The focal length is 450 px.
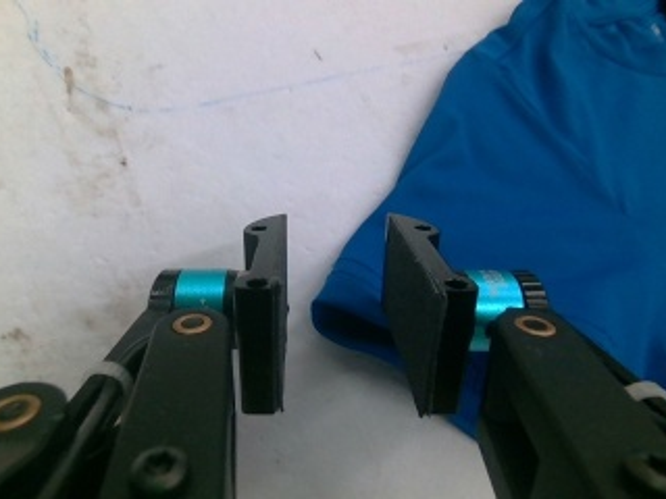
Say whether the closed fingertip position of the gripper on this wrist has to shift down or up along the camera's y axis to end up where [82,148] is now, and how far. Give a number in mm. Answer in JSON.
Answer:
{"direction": "up", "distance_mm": 30}

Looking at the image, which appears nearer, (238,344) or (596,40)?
(238,344)

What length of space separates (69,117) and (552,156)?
16.8 centimetres

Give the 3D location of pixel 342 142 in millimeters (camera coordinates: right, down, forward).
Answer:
(3, -37, 155)

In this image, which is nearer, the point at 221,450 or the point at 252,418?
the point at 221,450

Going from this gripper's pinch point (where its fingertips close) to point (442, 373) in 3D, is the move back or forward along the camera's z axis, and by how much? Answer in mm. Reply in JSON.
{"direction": "back", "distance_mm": 32}

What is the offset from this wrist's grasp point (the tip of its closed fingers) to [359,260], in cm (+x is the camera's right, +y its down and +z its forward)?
(0.6, 0.1, 2.1)

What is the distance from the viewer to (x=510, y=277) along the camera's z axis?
0.089 metres

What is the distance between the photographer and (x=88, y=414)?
0.058 m

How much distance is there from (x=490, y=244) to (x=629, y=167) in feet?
0.305

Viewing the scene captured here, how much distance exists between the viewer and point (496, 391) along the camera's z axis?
0.075m

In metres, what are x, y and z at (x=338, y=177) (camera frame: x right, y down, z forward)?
(0.001, -0.023, 0.147)

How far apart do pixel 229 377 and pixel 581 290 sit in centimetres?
13.5

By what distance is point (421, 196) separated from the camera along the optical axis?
0.497 ft

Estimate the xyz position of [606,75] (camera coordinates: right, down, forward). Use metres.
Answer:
(0.132, -0.085, 0.229)

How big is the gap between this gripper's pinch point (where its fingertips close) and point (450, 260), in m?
0.040

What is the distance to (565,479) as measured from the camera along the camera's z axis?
0.173ft

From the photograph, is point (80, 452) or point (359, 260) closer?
point (80, 452)

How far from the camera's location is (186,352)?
0.062 metres

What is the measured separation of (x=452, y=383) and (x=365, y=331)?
1.52 inches

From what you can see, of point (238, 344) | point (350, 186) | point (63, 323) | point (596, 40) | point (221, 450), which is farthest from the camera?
point (596, 40)

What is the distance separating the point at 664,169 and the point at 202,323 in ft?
0.723

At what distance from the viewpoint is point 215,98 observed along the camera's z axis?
0.145m

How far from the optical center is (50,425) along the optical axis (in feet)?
0.168

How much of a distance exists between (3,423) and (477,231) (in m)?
0.137

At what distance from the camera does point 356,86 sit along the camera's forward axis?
172 mm

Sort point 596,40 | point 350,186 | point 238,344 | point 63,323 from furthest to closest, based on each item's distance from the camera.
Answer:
1. point 596,40
2. point 350,186
3. point 63,323
4. point 238,344
